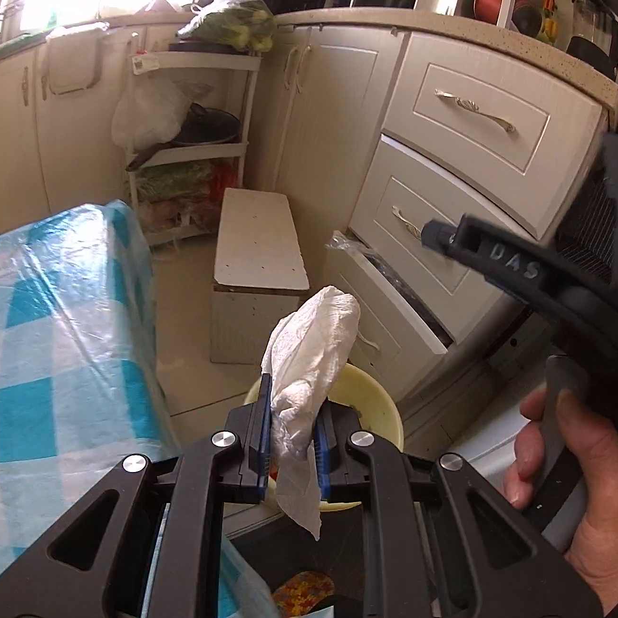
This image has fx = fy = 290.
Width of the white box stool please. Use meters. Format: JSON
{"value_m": 0.167}

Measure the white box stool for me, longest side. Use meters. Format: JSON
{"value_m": 0.433}

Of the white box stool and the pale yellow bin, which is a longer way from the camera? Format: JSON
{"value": "white box stool"}

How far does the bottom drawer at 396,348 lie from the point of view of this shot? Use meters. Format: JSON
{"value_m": 0.506}

